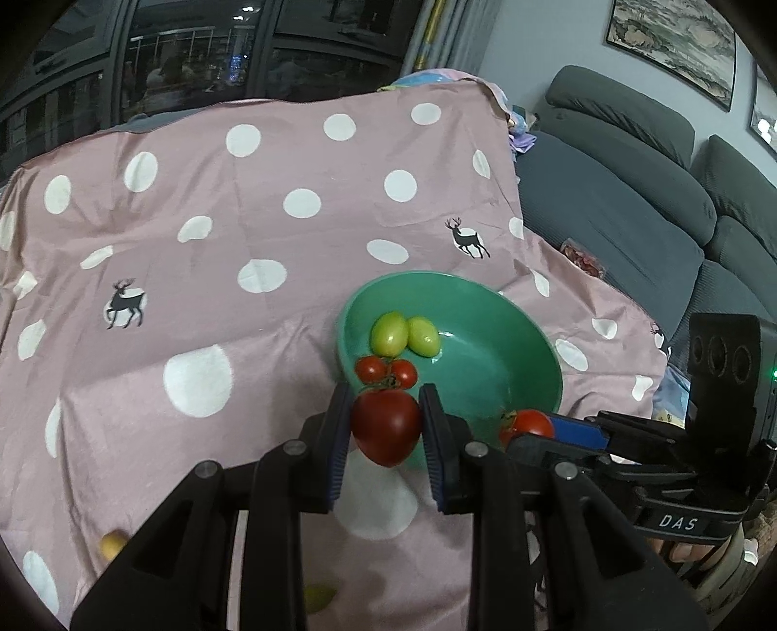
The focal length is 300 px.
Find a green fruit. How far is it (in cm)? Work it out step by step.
Pixel: (389, 329)
Endpoints: (389, 312), (389, 357)
Size in pixels = 357 - 312 = 45 px
True size: about 4.7 cm
Depth = focal length * true size / size in pixels = 300 * 4.7 / 45 = 31.3 cm
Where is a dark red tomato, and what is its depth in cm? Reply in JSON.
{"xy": [384, 417], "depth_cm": 10.3}
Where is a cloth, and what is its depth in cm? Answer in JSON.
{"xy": [236, 224], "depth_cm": 43.2}
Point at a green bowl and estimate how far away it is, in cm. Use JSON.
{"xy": [495, 364], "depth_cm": 33.2}
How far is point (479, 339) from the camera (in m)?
0.34
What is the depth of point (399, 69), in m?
1.03
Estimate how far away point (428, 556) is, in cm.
15.4
